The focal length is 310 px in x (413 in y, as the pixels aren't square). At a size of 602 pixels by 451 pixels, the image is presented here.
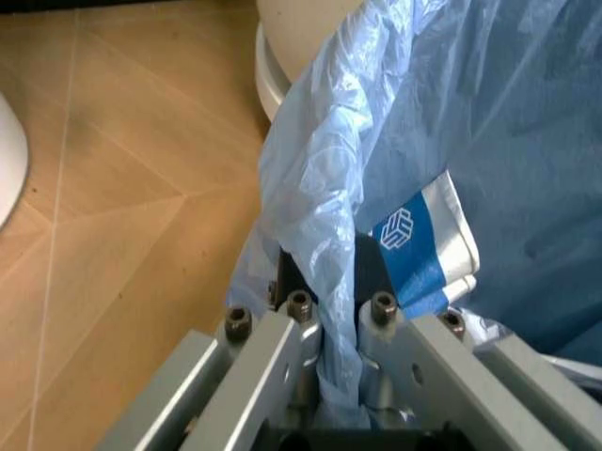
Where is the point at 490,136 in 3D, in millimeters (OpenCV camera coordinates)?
(119, -42, 188)

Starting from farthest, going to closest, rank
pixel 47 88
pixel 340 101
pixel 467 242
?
pixel 47 88
pixel 467 242
pixel 340 101

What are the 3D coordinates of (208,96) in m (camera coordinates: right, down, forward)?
(-0.176, -0.190, 0.591)

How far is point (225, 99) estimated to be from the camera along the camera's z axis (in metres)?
0.59

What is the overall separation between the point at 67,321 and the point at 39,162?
229 mm

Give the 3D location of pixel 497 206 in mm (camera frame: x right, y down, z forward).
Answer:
(131, -10, 199)

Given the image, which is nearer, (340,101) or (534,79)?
(340,101)

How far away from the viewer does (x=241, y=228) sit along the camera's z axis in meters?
0.48

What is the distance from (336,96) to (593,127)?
0.16 m

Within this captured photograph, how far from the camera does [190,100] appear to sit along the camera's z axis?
0.58m

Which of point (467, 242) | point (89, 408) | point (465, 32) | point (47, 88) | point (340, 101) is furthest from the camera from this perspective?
point (47, 88)

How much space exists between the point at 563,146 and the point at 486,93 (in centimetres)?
5.0

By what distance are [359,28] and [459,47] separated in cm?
8.5

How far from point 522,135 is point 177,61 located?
621 mm

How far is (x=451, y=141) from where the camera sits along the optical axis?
19.5cm

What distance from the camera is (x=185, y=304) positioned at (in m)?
0.42

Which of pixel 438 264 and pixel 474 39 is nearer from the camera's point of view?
pixel 474 39

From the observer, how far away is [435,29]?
0.16 meters

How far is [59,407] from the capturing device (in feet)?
1.17

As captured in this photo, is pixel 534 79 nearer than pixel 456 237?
Yes

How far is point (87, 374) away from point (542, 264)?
0.47m

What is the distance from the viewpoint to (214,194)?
1.653ft

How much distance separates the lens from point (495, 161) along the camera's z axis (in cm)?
19.2
